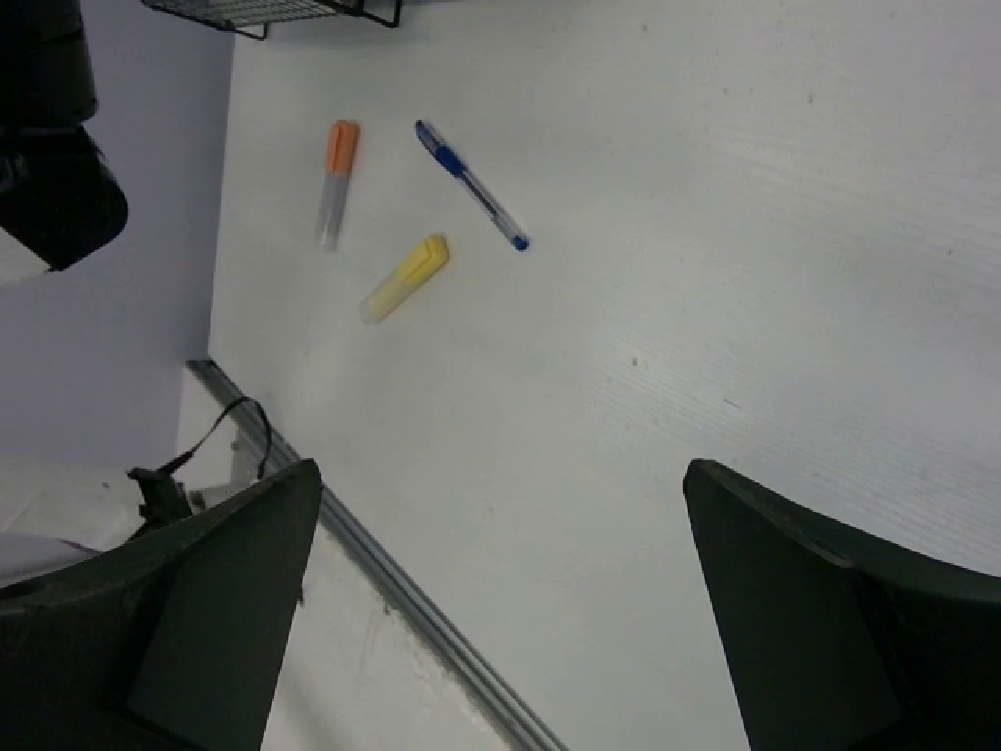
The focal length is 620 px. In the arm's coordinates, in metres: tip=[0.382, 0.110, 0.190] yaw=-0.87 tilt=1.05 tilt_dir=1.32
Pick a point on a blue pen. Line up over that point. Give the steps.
Blue pen: at (470, 185)
Going straight down, the gripper lands at: (804, 408)
Gap right in the picture ≈ -0.228 m
Gap up in the picture ≈ 0.144 m
Picture right, in the arm's axes = (cos(yaw), sin(yaw)) = (cos(-0.87), sin(-0.87)) = (0.645, -0.764)
Picture up, in the arm's axes = (-sin(yaw), cos(yaw)) = (0.764, 0.645)
Move = gap right × picture right + gap up × picture up = -0.228 × (0.645, -0.764) + 0.144 × (0.764, 0.645) = (-0.037, 0.267) m
Target = tip + move = (0.382, 0.110) + (-0.037, 0.267) = (0.345, 0.377) m
Length of the move = √((-0.037)² + 0.267²) = 0.270 m
Lined up before moving (within 0.02 m)? 0.270 ≥ 0.02, so no
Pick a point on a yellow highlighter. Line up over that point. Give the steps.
Yellow highlighter: at (407, 277)
Going straight down, the gripper lands at: (804, 408)
Gap right in the picture ≈ -0.294 m
Gap up in the picture ≈ 0.084 m
Picture right, in the arm's axes = (cos(yaw), sin(yaw)) = (cos(-0.87), sin(-0.87)) = (0.645, -0.764)
Picture up, in the arm's axes = (-sin(yaw), cos(yaw)) = (0.764, 0.645)
Move = gap right × picture right + gap up × picture up = -0.294 × (0.645, -0.764) + 0.084 × (0.764, 0.645) = (-0.125, 0.279) m
Target = tip + move = (0.382, 0.110) + (-0.125, 0.279) = (0.257, 0.389) m
Length of the move = √((-0.125)² + 0.279²) = 0.306 m
Lined up before moving (within 0.02 m)? 0.306 ≥ 0.02, so no
